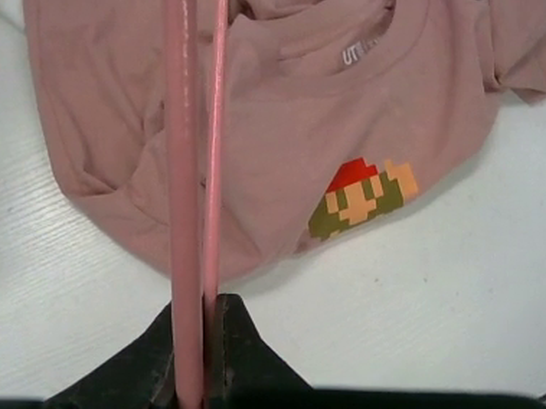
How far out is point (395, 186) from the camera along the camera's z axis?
38.0 centimetres

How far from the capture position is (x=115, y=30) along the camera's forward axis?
393 millimetres

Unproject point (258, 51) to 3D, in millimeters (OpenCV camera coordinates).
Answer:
(-10, -96, 362)

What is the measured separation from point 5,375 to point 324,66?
28.9 cm

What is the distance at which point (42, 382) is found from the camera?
0.338 m

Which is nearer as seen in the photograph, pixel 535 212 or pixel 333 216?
pixel 333 216

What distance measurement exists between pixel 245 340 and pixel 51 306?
11.13 inches

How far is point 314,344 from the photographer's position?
37.5cm

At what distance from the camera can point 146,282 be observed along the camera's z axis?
36.4 centimetres

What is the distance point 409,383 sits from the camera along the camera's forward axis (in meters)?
0.381

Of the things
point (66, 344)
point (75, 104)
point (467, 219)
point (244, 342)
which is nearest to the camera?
point (244, 342)

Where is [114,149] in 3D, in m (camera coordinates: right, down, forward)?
(-0.106, -0.037, 0.372)

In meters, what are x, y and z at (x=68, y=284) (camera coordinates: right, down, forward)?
(-0.133, 0.052, 0.354)

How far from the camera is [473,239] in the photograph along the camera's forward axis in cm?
41.4

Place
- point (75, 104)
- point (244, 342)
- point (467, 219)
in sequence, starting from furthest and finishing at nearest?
point (467, 219) → point (75, 104) → point (244, 342)

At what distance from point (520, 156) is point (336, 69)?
0.158 meters

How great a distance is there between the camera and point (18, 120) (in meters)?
0.373

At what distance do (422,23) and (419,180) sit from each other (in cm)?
11.6

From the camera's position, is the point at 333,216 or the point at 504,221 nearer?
the point at 333,216

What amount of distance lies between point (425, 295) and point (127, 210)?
0.212 metres

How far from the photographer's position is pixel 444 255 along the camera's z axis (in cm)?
40.7

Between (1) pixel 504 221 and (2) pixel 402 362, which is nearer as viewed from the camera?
(2) pixel 402 362

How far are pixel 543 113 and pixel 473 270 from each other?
138 mm
